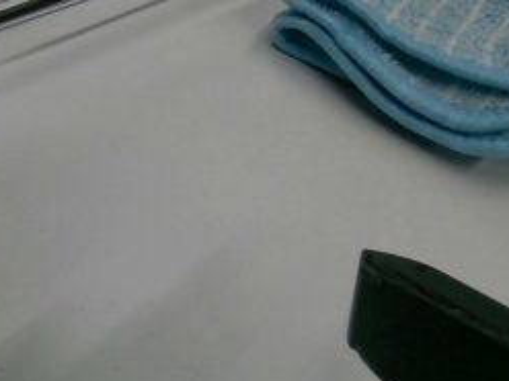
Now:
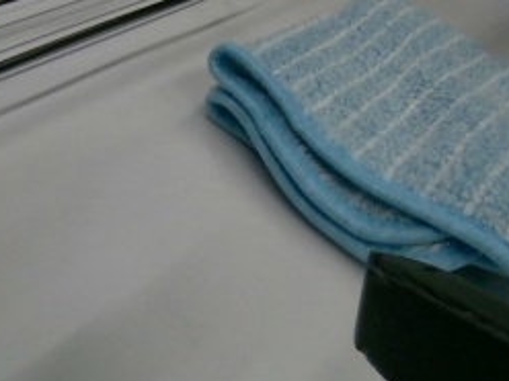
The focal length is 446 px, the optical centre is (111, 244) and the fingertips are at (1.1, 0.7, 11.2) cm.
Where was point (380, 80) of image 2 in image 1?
out of view
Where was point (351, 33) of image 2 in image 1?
out of view
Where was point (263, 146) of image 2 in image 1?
[345, 60]
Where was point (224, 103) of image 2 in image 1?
[295, 25]
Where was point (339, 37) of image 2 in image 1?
out of view
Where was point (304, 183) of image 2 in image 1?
[395, 87]
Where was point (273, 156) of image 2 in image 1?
[358, 67]
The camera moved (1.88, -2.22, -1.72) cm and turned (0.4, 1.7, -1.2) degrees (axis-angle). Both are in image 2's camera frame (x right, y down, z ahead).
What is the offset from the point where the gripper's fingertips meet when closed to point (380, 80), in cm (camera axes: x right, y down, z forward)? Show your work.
Match in image 1: out of view, so can't triangulate
Estimated depth ≈ 19.9 cm
Right of the camera ≈ 12.2 cm
Down from the camera ≈ -7.4 cm
From the fingertips = (right, down, depth) - fingertips = (12.2, -7.4, 19.9) - (1.1, 0.7, 11.2) = (11.1, -8.1, 8.7) cm
Would closing now pinch that exact spot? no
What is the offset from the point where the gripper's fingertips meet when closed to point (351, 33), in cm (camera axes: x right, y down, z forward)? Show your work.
Match in image 1: out of view, so can't triangulate
Estimated depth ≈ 21.7 cm
Right of the camera ≈ 11.8 cm
Down from the camera ≈ -10.4 cm
From the fingertips = (right, down, depth) - fingertips = (11.8, -10.4, 21.7) - (1.1, 0.7, 11.2) = (10.7, -11.1, 10.5) cm
Would closing now pinch that exact spot? no
